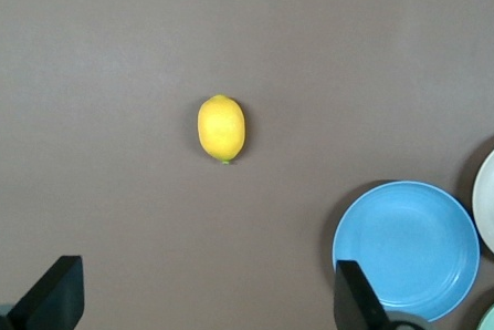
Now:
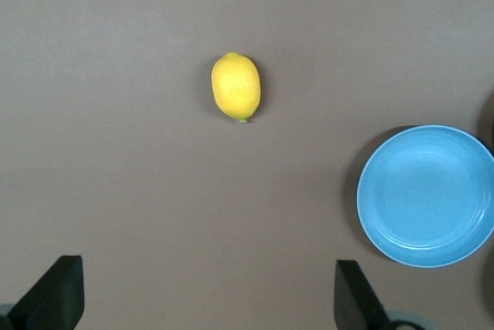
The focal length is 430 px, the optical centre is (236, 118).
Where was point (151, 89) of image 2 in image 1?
[139, 123]
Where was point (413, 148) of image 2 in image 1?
[392, 203]
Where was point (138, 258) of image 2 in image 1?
[110, 292]
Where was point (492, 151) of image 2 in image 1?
[469, 212]
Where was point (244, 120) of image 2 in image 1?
[227, 161]
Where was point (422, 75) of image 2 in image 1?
[404, 131]
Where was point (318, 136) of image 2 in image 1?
[299, 183]
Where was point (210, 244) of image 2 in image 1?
[183, 283]
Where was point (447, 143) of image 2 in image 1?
[425, 200]
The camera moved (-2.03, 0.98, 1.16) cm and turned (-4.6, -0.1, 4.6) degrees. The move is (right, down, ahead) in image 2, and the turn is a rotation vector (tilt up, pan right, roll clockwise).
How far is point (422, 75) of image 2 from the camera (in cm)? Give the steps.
Match in image 1: (404, 131)
Lens distortion: small
Corrected for the turn = (404, 131) rotated by (4.6, 0.1, -4.6) degrees = (404, 83)
Parallax in x = 404 - 422 = -18 px
Pixels from centre = 404 - 236 = 168 px
Depth = (focal length × move right - pixels from centre × move ahead) / parallax = (430 × (-2.03) - 168 × 1.16) / (-18) = (-872.9 - 194.88) / (-18) = -1067.78 / (-18) = 59.3 cm
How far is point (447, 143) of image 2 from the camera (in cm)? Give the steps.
Match in image 1: (425, 200)
Lens distortion: small
Corrected for the turn = (425, 200) rotated by (4.6, 0.1, -4.6) degrees = (428, 150)
Parallax in x = 428 - 447 = -19 px
Pixels from centre = 428 - 236 = 192 px
Depth = (focal length × move right - pixels from centre × move ahead) / parallax = (430 × (-2.03) - 192 × 1.16) / (-19) = (-872.9 - 222.72) / (-19) = -1095.62 / (-19) = 57.7 cm
